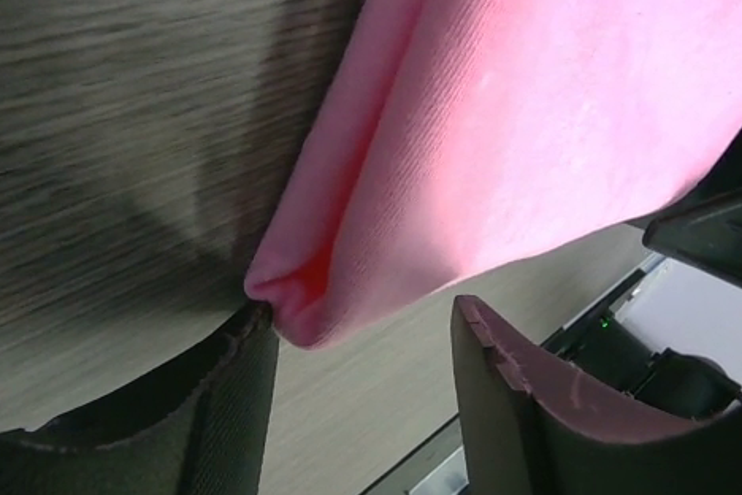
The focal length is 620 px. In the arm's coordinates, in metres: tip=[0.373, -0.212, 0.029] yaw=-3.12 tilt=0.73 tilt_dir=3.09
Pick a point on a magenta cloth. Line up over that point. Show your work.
Magenta cloth: pixel (587, 8)
Where the gripper would land: (368, 295)
Gap right in the image ≈ 0.053 m
Gap up in the image ≈ 0.058 m
Image right, in the arm's axes = (cos(yaw), sin(yaw)) = (cos(-3.12), sin(-3.12)) = (-1.000, -0.022)
Image up, in the arm's axes = (-sin(yaw), cos(yaw)) = (0.022, -1.000)
Move = gap right * image right + gap up * image up = 0.053 * (-1.000, -0.022) + 0.058 * (0.022, -1.000) = (-0.052, -0.059) m
Target = tip + move = (0.373, -0.212) + (-0.052, -0.059) = (0.321, -0.271) m
Distance to move = sqrt((-0.052)^2 + (-0.059)^2) = 0.079 m
Lined up to begin with (within 0.02 m)? 0.079 >= 0.02, so no
